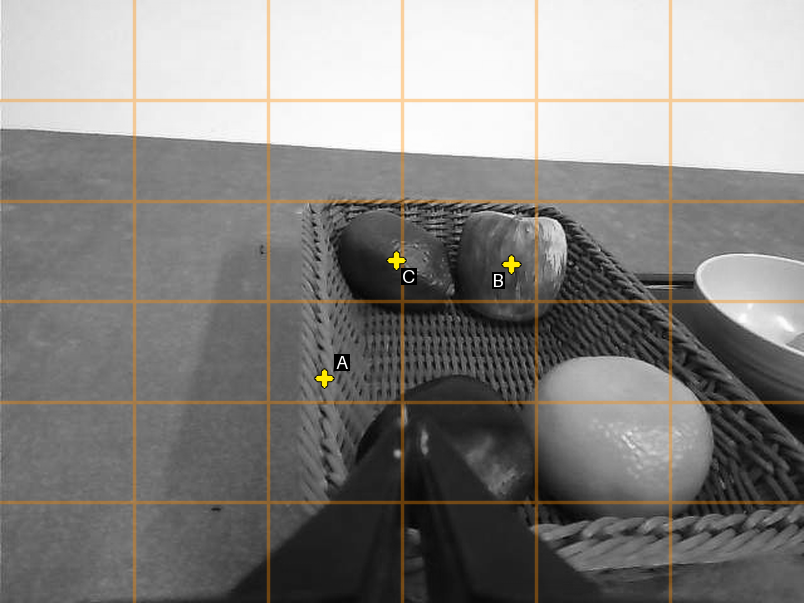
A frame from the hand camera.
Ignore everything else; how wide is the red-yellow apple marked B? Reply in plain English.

The breadth of the red-yellow apple marked B is about 6.7 cm.

